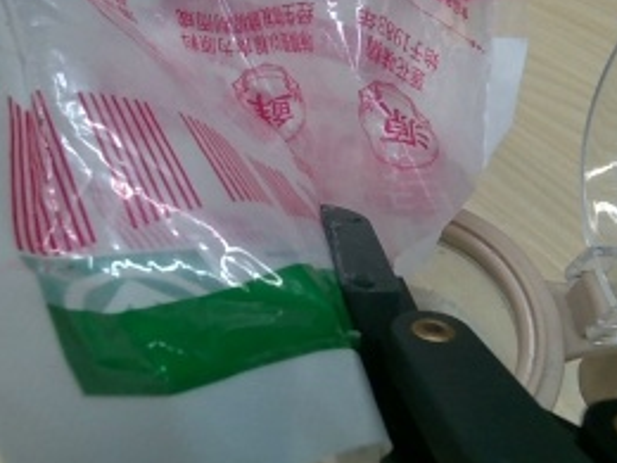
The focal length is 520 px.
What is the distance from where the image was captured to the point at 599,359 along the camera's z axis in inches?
6.74

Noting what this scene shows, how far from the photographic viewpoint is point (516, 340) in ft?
0.44

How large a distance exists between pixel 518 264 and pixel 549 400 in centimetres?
3.4

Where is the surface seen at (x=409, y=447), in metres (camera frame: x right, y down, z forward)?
(0.013, 0.028, 0.069)

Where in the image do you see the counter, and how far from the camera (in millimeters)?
(554, 48), 319 millimeters

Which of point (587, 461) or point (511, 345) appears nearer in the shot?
point (587, 461)

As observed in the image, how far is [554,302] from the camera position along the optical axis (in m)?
0.13

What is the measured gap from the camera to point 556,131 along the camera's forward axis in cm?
28.3

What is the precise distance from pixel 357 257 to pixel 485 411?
3.6cm

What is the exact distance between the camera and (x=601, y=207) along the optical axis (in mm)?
126

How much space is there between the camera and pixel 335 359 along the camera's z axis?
73 mm

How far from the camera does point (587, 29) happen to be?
0.33m

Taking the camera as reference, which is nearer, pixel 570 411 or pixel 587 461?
pixel 587 461

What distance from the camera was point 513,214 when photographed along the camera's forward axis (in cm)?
25.7

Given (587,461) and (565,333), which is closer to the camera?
(587,461)

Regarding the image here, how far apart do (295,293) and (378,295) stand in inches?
0.51

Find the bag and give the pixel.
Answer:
[245, 146]

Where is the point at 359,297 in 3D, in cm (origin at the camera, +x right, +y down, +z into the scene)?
(0.8, 1.0, 8.0)

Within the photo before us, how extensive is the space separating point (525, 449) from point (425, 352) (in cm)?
1.7
